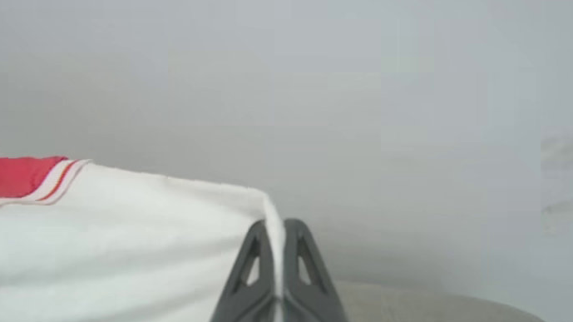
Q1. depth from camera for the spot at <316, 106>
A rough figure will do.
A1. ~0.47 metres

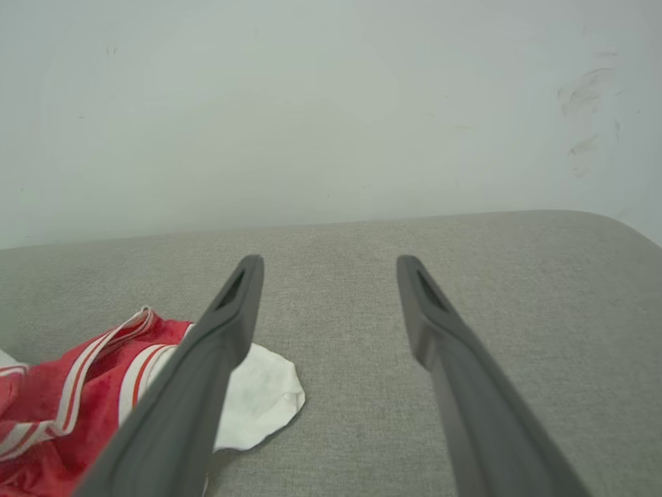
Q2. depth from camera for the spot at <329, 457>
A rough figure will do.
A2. ~0.21 metres

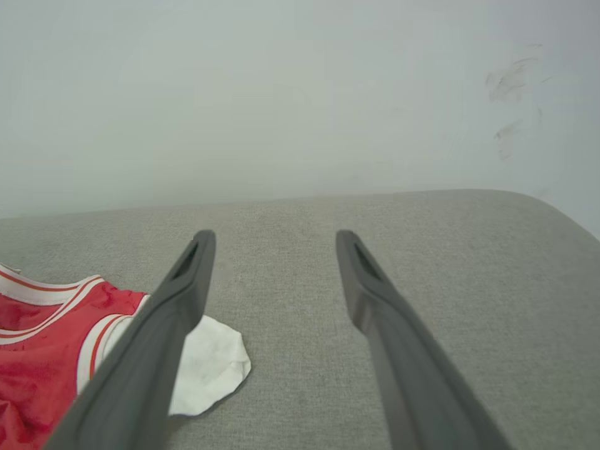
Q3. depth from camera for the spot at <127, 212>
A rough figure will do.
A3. ~0.46 metres

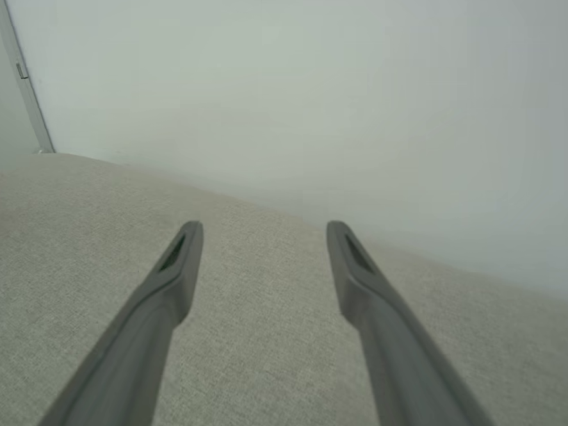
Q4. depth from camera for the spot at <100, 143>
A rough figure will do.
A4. ~0.74 metres

